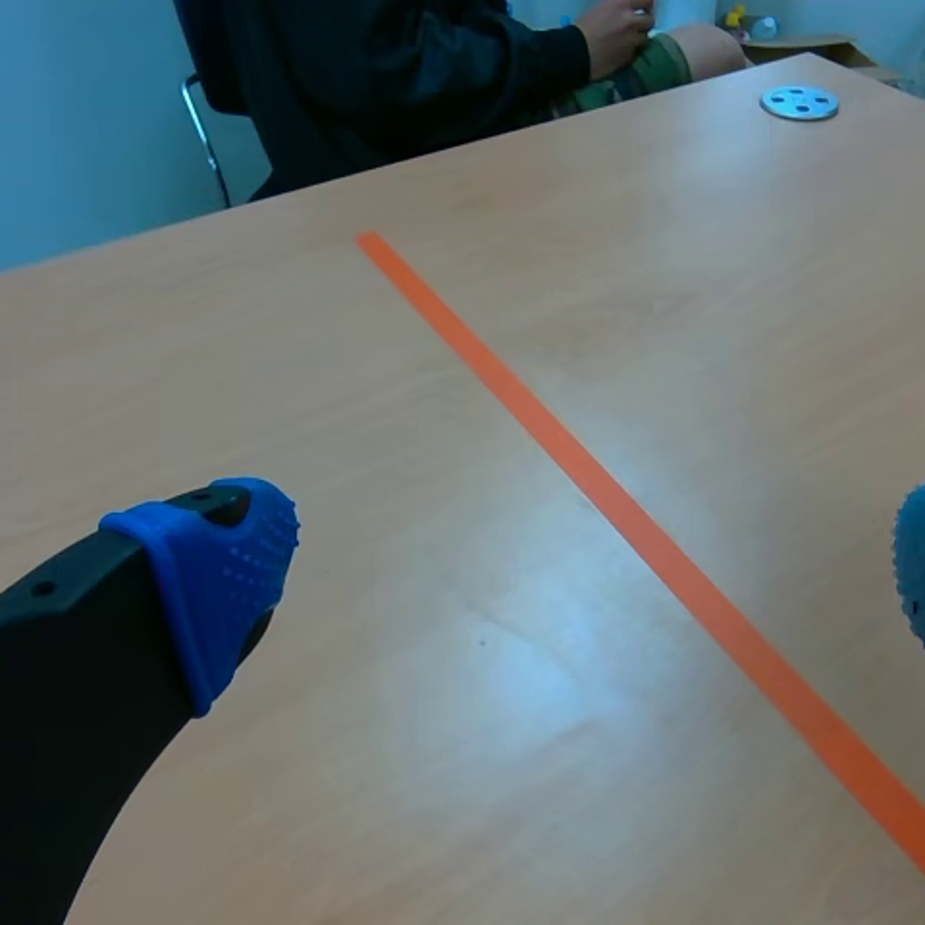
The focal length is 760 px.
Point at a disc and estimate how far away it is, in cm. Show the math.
Location: (800, 103)
Edges: (760, 103), (839, 103)
Size in the image = 839 - 760 = 79 px
Physical size ~ 7.2 cm
Distance from the camera = focal length * physical size / size in the image = 760 * 7.2 / 79 = 69.3 cm
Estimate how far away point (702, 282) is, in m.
0.509
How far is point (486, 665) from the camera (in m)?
0.333
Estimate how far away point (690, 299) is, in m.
0.497
